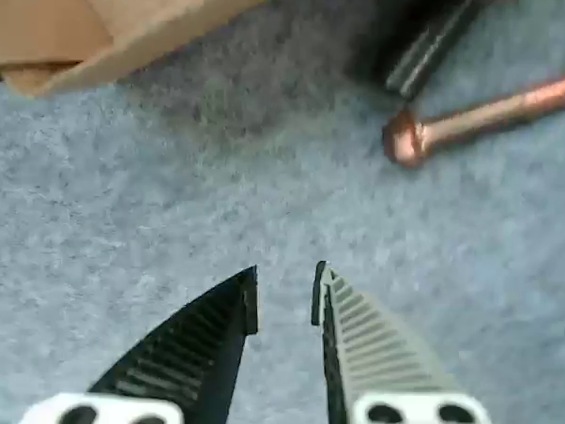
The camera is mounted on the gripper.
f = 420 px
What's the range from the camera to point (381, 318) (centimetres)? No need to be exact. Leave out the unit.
10
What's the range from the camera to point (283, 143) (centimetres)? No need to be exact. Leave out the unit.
15
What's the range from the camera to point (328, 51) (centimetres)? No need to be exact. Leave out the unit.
14
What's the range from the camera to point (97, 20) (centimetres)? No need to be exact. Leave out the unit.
14
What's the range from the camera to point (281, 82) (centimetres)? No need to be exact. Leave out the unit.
15
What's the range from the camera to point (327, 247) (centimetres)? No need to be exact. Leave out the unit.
17
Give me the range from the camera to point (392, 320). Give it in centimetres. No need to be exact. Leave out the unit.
10
